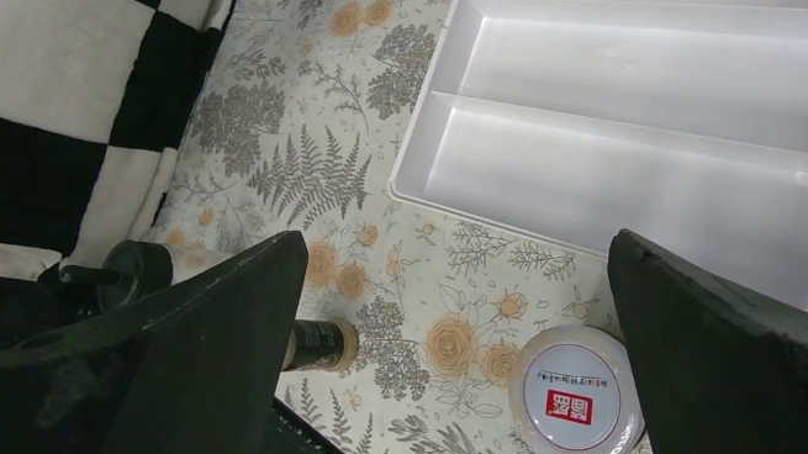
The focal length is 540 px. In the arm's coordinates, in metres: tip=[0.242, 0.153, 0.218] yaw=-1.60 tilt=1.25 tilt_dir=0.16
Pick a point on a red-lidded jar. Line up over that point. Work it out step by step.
Red-lidded jar: at (575, 402)
Where the gripper would land: (634, 297)
Error right in the picture ≈ -0.008 m
Error up in the picture ≈ -0.052 m
Picture right, in the arm's axes = (cos(yaw), sin(yaw)) = (cos(-1.60), sin(-1.60)) = (-0.029, -1.000)
Picture up, in the arm's axes = (-sin(yaw), cos(yaw)) = (1.000, -0.029)
Move = error right * picture right + error up * picture up = -0.008 * (-0.029, -1.000) + (-0.052) * (1.000, -0.029) = (-0.052, 0.010) m
Goal = tip + move = (0.242, 0.153) + (-0.052, 0.010) = (0.190, 0.163) m
Length of the move = sqrt((-0.052)^2 + 0.010^2) = 0.053 m
Lined up to begin with (within 0.02 m)? 0.053 >= 0.02, so no
